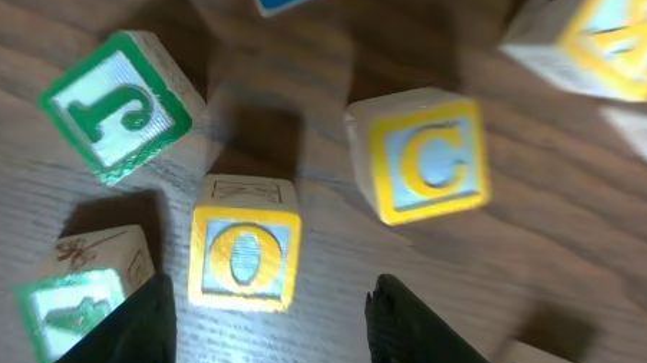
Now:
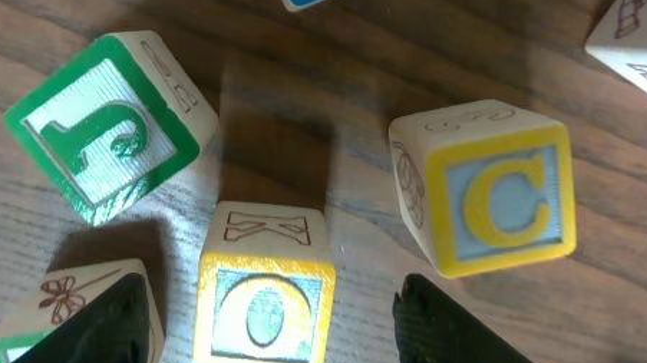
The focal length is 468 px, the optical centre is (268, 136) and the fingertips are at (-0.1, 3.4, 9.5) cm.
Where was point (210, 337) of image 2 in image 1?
[201, 278]
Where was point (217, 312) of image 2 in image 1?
[206, 255]
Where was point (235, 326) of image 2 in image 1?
[222, 268]
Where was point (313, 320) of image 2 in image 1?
[284, 261]
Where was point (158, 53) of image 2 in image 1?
[157, 48]
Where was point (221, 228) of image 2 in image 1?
[209, 190]
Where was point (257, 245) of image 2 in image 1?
[238, 201]
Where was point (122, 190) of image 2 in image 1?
[131, 155]
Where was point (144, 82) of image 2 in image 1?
[148, 69]
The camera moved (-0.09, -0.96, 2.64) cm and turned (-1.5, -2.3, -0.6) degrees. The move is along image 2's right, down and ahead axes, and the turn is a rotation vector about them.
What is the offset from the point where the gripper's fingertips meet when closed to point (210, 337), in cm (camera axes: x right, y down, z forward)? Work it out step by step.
Same point in image 1: (201, 278)
Lens distortion: small
Without the rotation = (201, 278) rotated by (1.5, 2.3, 0.6) degrees = (219, 263)
Parallax in y = 263 − 337 = -74 px
Pixels from centre = 263 − 136 = 127 px
Depth = (focal length × move down − pixels from centre × move ahead) ÷ parallax = (468 × (-0.96) − 127 × 2.64) ÷ (-74) = (-449.28 − 335.28) ÷ (-74) = -784.56 ÷ (-74) = 10.6 cm
Right of the camera = (x − centre x) × depth ÷ focal length = (210 − 268) × 10.6 ÷ 468 = -1.3 cm
Down from the camera = (y − centre y) × depth ÷ focal length = (337 − 136) × 10.6 ÷ 468 = 4.6 cm
Offset = (right, down, depth) − fingertips = (-1.3, 4.6, 10.6) − (-0.1, 3.4, 9.5) = (-1.2, 1.2, 1.1) cm
Between the fingers? maybe
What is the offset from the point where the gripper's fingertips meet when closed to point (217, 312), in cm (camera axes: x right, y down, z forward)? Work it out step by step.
Same point in image 1: (206, 255)
Lens distortion: small
Without the rotation = (206, 255) rotated by (1.5, 2.3, 0.6) degrees = (224, 241)
Parallax in y = 241 − 312 = -71 px
Pixels from centre = 241 − 136 = 105 px
Depth = (focal length × move down − pixels from centre × move ahead) ÷ parallax = (468 × (-0.96) − 105 × 2.64) ÷ (-71) = (-449.28 − 277.2) ÷ (-71) = -726.48 ÷ (-71) = 10.2 cm
Right of the camera = (x − centre x) × depth ÷ focal length = (217 − 268) × 10.2 ÷ 468 = -1.1 cm
Down from the camera = (y − centre y) × depth ÷ focal length = (312 − 136) × 10.2 ÷ 468 = 3.8 cm
Offset = (right, down, depth) − fingertips = (-1.1, 3.8, 10.2) − (-0.1, 3.4, 9.5) = (-1.0, 0.4, 0.7) cm
Between the fingers? yes
